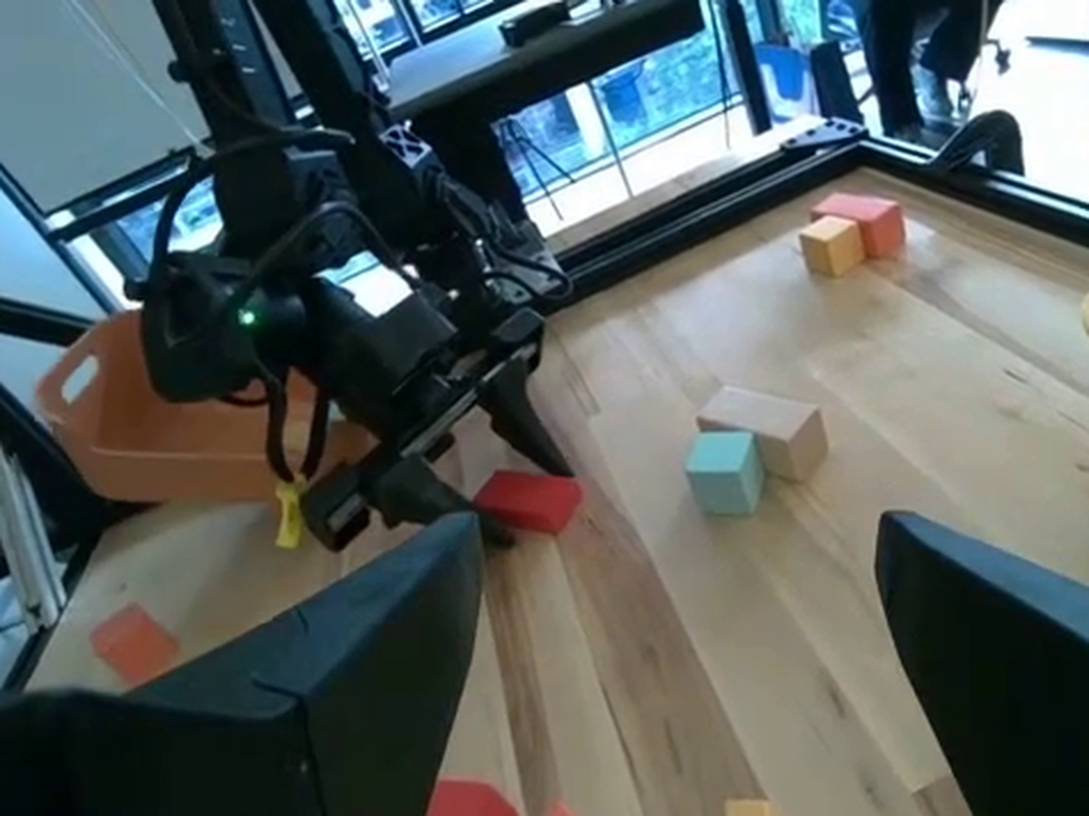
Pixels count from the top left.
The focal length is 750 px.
To fix the centring error on the teal cube at (723, 466), should the camera be rotated right or left? -> right
Which way should the camera turn, left or right, for the orange cube at (874, 214) to leave the frame before whatever is at the centre of the current view does? -> left
